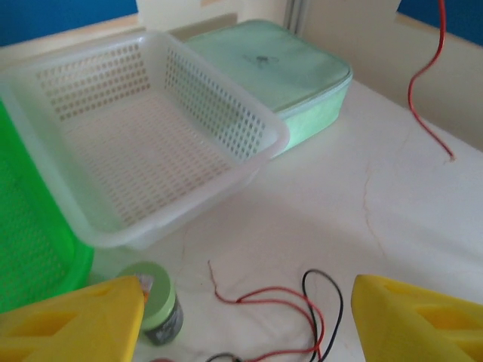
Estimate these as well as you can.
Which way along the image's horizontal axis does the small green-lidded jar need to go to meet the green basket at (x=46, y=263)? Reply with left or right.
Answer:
left
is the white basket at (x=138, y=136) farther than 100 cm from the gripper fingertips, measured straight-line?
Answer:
nope
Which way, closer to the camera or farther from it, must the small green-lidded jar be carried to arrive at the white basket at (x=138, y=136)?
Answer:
farther
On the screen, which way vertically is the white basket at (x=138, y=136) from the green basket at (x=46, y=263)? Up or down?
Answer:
up
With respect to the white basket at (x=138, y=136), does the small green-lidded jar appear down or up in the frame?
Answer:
down
